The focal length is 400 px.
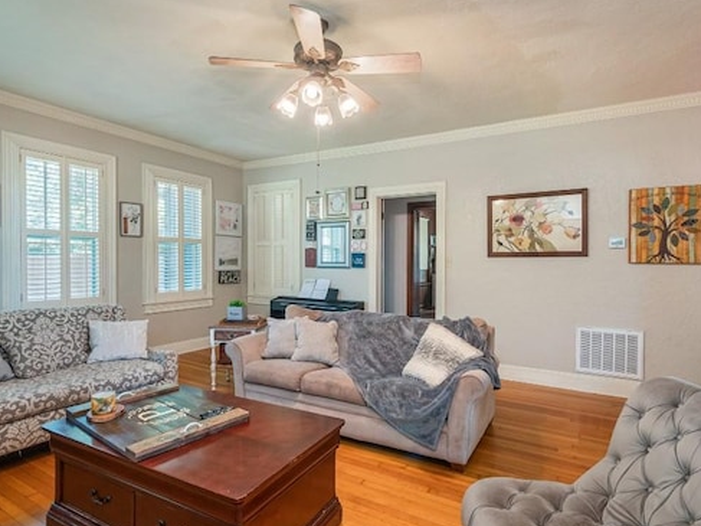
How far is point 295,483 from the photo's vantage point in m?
1.66

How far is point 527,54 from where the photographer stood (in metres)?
2.89

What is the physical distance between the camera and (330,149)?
543 centimetres

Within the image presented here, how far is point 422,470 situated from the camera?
2450 millimetres

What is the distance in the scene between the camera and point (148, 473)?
5.04ft

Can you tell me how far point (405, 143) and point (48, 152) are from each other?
3786 millimetres

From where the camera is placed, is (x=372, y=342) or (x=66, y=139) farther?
(x=66, y=139)

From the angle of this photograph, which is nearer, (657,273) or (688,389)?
(688,389)

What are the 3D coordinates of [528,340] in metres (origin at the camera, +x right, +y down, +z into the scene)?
(1.91, 0.84, 4.20)

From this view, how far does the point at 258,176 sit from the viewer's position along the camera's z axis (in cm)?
620

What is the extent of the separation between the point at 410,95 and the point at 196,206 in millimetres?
3416

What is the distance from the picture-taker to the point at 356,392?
2.72m

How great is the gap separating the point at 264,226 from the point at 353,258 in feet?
5.39

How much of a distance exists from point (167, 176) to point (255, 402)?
13.1ft

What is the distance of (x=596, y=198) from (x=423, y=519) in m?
3.40

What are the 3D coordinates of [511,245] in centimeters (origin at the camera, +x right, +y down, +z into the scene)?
(174, -18, 428)

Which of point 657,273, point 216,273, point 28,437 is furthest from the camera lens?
point 216,273

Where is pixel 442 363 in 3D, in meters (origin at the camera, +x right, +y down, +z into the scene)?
(0.62, 0.68, 2.66)

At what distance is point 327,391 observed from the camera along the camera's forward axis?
2827 millimetres

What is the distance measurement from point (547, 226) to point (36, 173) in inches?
203

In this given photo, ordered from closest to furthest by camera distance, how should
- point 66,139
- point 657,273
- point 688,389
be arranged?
point 688,389 → point 657,273 → point 66,139

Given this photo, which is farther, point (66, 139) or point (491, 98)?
point (66, 139)

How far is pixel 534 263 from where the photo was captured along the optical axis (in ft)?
13.7
